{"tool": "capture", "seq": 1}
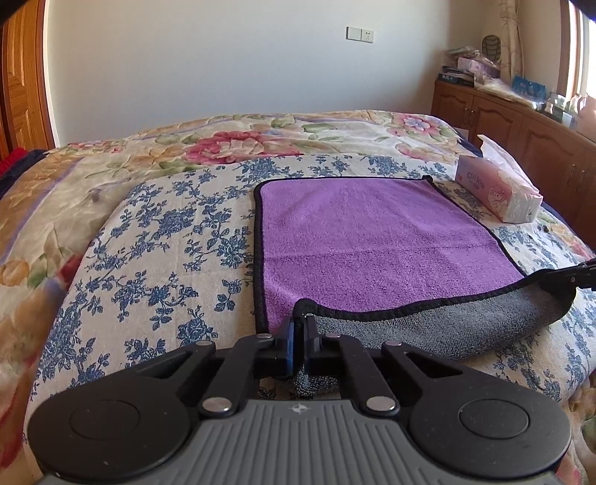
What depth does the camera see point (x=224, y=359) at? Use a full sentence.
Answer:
As far as I can tell, point (x=224, y=359) is 8.1cm from the camera.
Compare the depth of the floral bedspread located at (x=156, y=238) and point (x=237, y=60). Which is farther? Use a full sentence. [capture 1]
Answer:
Depth comparison of the floral bedspread located at (x=156, y=238) and point (x=237, y=60): the farther is point (x=237, y=60).
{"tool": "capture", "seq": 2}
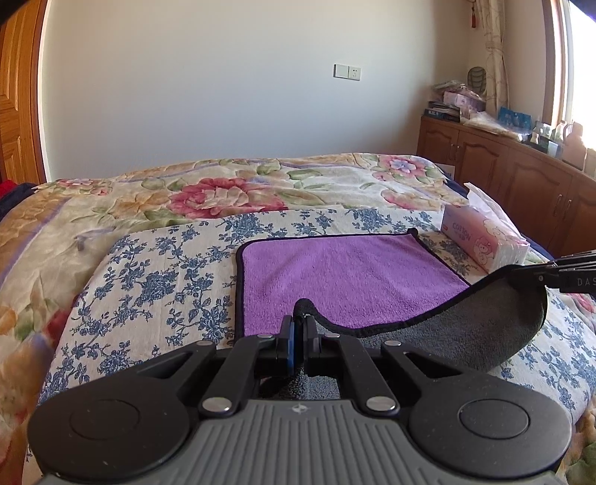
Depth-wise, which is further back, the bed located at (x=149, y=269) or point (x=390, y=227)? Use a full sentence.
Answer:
Depth comparison of the bed located at (x=149, y=269) and point (x=390, y=227): the farther is point (x=390, y=227).
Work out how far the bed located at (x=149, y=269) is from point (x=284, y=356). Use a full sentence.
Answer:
The distance separating the bed located at (x=149, y=269) and point (x=284, y=356) is roughly 30.1cm.
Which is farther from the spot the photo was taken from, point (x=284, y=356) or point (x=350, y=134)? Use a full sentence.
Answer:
Between point (x=284, y=356) and point (x=350, y=134), the object deeper in the scene is point (x=350, y=134).
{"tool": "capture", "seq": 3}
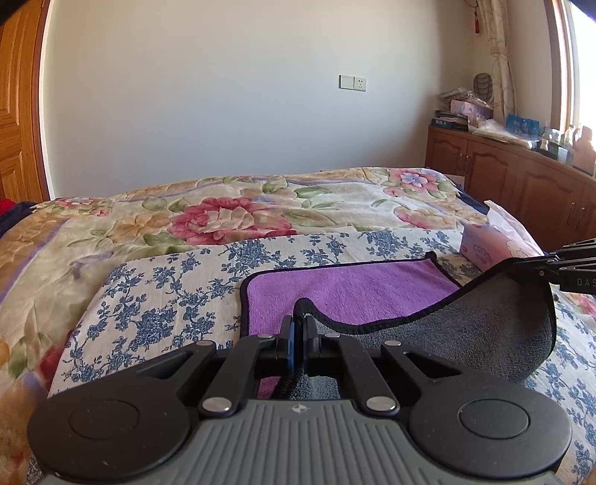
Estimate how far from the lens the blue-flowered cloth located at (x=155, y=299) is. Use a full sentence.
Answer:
From where the picture was taken, the blue-flowered cloth located at (x=155, y=299) is about 30.6cm away.
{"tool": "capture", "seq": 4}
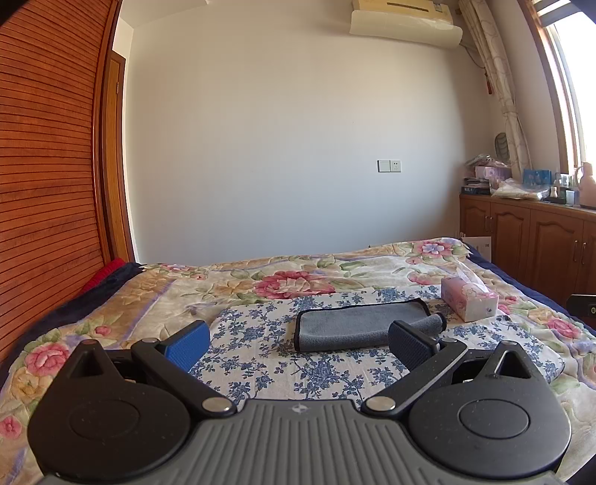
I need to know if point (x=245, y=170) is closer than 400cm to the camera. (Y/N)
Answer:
Y
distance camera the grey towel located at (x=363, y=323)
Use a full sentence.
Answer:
The grey towel located at (x=363, y=323) lies at roughly 56.4cm from the camera.
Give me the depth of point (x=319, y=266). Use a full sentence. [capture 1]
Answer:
From the lens, point (x=319, y=266) is about 24.1cm away.
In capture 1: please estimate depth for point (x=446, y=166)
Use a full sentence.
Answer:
The depth of point (x=446, y=166) is 51.4cm.
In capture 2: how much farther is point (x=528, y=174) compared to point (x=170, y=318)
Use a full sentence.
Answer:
The depth of point (x=528, y=174) exceeds that of point (x=170, y=318) by 66.7cm.
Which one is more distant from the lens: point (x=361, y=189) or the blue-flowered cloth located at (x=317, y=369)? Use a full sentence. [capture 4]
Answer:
Of point (x=361, y=189) and the blue-flowered cloth located at (x=317, y=369), the one with the larger depth is point (x=361, y=189).
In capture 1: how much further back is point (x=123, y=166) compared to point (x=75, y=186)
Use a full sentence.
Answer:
The camera's distance to point (x=123, y=166) is greater than its distance to point (x=75, y=186) by 10.4cm.
